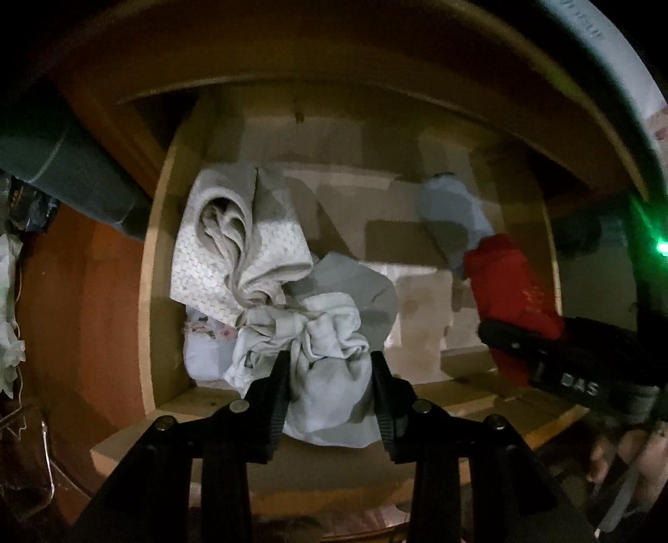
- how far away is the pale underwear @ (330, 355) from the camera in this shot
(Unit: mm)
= 113
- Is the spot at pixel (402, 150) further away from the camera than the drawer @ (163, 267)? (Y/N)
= Y
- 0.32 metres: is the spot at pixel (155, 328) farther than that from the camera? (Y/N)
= N
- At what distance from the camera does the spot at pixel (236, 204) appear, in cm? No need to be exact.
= 11
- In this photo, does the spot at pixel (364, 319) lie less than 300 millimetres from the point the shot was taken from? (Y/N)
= Y
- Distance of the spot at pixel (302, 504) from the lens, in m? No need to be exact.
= 0.08
